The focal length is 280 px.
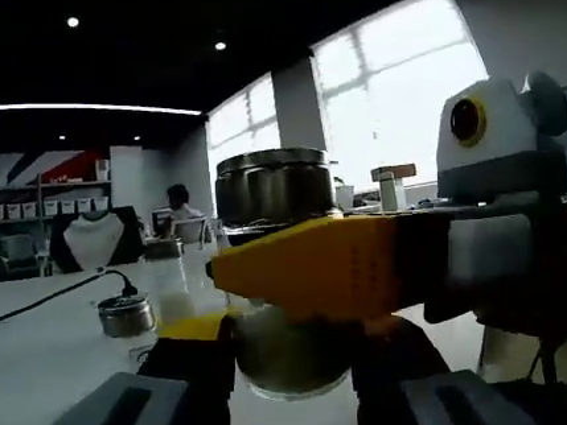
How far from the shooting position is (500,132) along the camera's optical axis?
94 mm

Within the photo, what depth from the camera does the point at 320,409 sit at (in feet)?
0.503

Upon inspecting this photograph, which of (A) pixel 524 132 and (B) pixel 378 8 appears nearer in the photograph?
(A) pixel 524 132

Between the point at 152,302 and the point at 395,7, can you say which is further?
the point at 395,7

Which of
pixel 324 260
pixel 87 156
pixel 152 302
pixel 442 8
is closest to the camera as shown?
pixel 324 260

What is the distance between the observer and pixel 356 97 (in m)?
2.500

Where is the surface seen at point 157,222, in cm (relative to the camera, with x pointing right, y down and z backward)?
(-149.5, 13.6, -307.7)

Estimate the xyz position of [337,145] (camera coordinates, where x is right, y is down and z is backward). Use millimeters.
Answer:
(549, -674, -2724)

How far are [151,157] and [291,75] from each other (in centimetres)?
341.0

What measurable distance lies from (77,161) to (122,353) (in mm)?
5376

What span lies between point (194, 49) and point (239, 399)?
3.500 m

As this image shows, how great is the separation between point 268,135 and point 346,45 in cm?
147.8

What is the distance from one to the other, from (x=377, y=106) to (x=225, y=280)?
265.4cm

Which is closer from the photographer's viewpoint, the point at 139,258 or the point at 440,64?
the point at 139,258

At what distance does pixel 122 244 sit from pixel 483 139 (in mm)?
1257

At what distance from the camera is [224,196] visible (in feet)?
0.294

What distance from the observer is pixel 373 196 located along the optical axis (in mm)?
1899

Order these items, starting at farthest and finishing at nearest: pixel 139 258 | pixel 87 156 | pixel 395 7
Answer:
1. pixel 87 156
2. pixel 395 7
3. pixel 139 258

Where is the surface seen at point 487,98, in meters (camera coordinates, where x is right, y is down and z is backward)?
(0.098, -0.053, -0.099)

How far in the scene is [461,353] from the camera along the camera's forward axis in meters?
0.168

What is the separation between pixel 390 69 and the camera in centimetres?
219.7

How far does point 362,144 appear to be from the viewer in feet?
8.263

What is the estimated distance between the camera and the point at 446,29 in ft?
5.678
